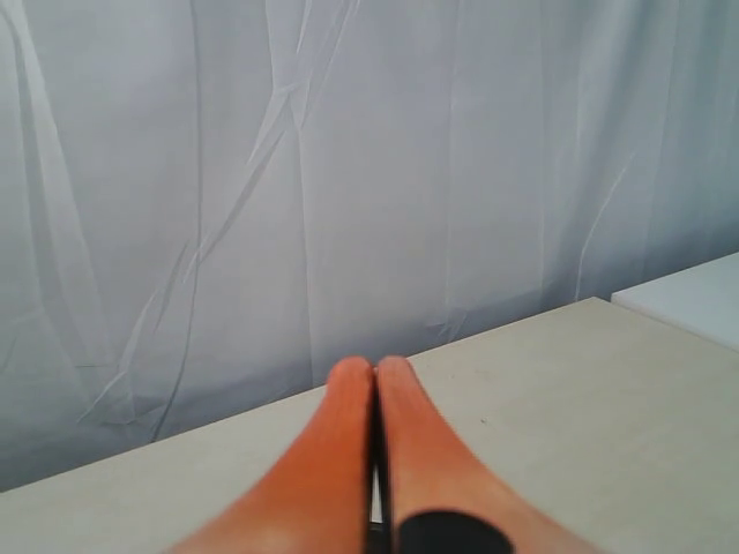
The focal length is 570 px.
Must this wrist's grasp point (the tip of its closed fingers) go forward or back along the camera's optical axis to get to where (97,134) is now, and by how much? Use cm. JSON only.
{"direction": "forward", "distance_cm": 49.4}

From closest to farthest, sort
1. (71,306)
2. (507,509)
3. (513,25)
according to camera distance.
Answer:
1. (507,509)
2. (71,306)
3. (513,25)

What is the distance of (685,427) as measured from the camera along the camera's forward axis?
72.2 centimetres

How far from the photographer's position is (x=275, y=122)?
0.708 m

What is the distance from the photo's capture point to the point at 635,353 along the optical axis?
2.957ft

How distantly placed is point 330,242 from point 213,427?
286 millimetres

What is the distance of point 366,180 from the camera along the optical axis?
79.8cm

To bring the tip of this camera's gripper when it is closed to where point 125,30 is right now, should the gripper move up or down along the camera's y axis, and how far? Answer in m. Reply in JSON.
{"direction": "up", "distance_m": 0.261}

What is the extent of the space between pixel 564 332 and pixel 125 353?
2.247 feet

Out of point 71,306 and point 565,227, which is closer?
point 71,306

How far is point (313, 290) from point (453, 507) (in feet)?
2.468

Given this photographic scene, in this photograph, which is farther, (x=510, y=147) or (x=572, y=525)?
(x=510, y=147)

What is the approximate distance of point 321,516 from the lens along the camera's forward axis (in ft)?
0.213

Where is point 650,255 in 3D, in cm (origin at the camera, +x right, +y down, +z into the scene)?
(59.3, 0.9, 120.4)

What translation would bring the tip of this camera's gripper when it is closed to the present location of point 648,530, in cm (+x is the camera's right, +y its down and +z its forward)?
(27.4, 24.2, 44.5)

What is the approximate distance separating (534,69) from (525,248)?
0.990 ft

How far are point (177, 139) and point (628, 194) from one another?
2.773 ft

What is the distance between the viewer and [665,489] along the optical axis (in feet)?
2.020

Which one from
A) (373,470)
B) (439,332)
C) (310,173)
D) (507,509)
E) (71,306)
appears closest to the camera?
(507,509)

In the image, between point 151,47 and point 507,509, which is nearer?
point 507,509

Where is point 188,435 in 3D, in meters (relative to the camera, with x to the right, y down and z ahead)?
(-0.221, 0.227, 0.706)

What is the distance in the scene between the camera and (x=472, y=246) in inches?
36.91

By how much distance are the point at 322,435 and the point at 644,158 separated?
1154 millimetres

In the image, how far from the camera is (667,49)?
3.342 ft

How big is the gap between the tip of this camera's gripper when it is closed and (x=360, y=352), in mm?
785

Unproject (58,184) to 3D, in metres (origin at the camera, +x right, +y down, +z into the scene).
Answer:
(-0.329, -0.072, 0.610)

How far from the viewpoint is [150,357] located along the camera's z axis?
724 mm
